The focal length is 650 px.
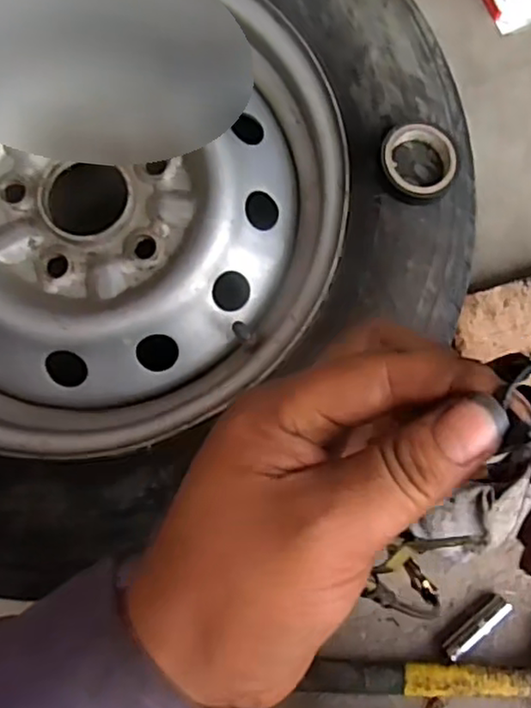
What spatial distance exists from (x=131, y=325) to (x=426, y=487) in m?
0.371

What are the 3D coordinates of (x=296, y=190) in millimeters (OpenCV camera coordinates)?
(29, -133, 550)

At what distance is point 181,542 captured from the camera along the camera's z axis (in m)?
0.190

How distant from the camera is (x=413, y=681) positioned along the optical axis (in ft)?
1.928

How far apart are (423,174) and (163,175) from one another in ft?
0.694

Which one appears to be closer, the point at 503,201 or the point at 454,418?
the point at 454,418

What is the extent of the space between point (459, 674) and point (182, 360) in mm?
390

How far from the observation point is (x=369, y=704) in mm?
616

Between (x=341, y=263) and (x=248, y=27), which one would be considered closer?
(x=341, y=263)

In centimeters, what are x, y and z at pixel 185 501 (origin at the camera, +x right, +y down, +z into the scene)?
(-2.3, 4.5, 19.8)

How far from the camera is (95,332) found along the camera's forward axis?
51.3cm

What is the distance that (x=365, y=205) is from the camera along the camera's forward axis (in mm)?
491

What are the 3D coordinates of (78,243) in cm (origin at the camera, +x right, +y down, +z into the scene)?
(-14.5, -8.6, 55.0)

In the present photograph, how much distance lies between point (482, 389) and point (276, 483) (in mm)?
65

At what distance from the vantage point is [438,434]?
0.592 feet

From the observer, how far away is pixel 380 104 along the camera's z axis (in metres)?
0.493

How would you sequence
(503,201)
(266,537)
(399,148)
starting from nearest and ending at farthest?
(266,537)
(399,148)
(503,201)

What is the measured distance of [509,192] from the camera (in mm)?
690

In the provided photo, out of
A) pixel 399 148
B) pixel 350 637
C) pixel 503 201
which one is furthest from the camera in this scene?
pixel 503 201

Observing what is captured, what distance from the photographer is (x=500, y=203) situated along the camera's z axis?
68.9 cm

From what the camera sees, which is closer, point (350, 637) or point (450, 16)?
point (350, 637)

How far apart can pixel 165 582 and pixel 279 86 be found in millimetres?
464

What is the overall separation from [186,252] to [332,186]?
0.125m
